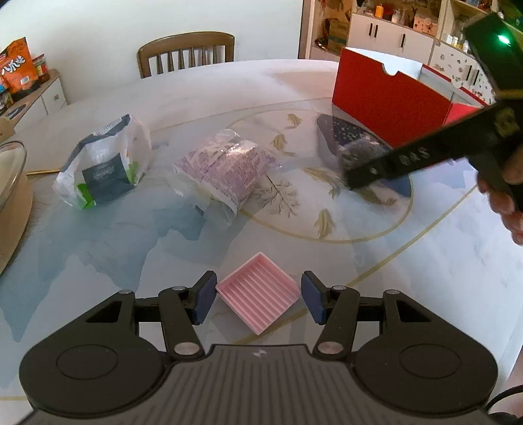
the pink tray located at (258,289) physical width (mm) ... 40
